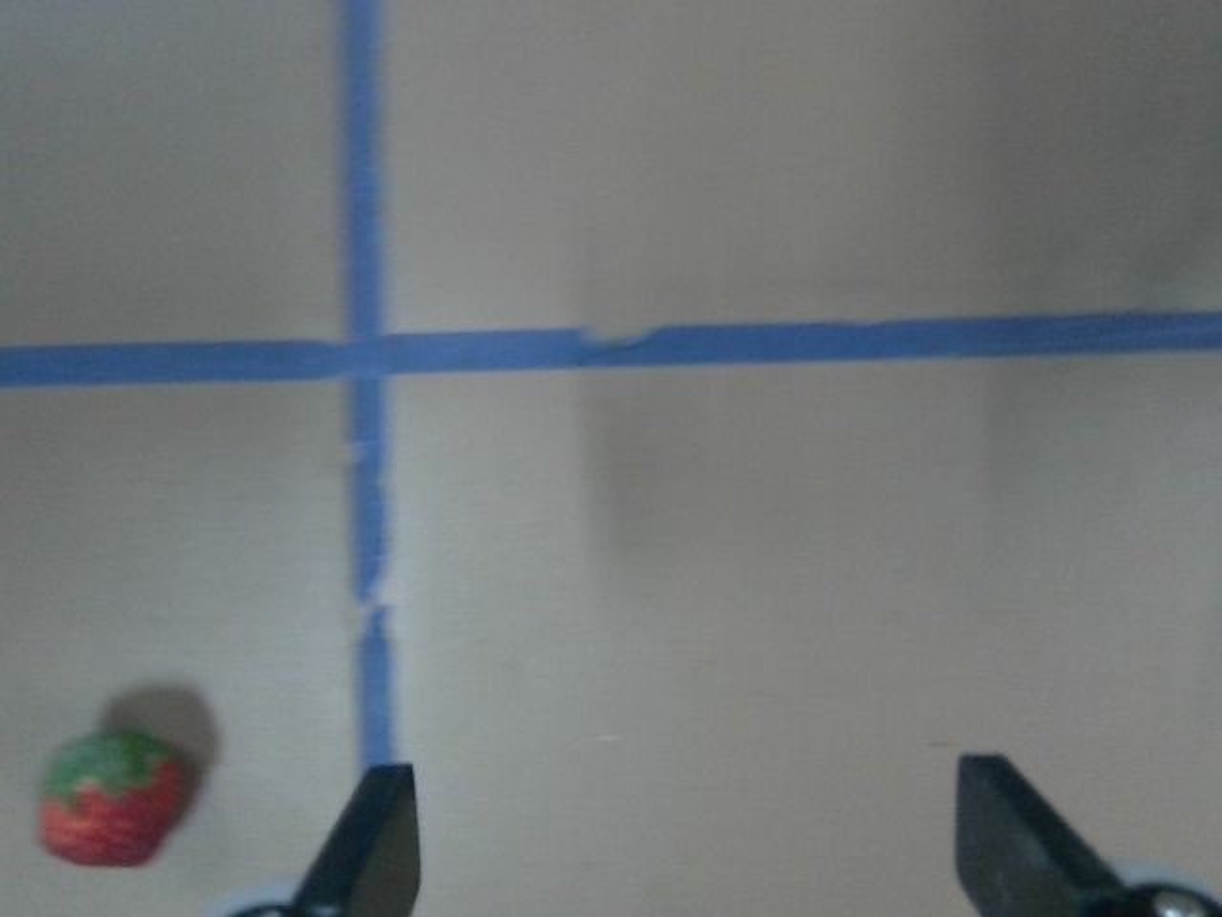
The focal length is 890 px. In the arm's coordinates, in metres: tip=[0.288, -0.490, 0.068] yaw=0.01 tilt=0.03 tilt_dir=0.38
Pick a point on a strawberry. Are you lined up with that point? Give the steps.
Strawberry: pixel (111, 803)
Going straight down, the gripper lands at: (655, 658)
Gap right in the image ≈ -0.130 m
Gap up in the image ≈ -0.024 m
Image right, in the arm's axes = (cos(yaw), sin(yaw)) = (cos(0.01), sin(0.01)) = (1.000, 0.010)
Image up, in the arm's axes = (-sin(yaw), cos(yaw)) = (-0.010, 1.000)
Move = gap right * image right + gap up * image up = -0.130 * (1.000, 0.010) + (-0.024) * (-0.010, 1.000) = (-0.130, -0.025) m
Goal = tip + move = (0.288, -0.490) + (-0.130, -0.025) = (0.158, -0.515) m
Distance to move = sqrt((-0.130)^2 + (-0.025)^2) = 0.132 m
Lined up (within 0.02 m)? 0.132 >= 0.02, so no
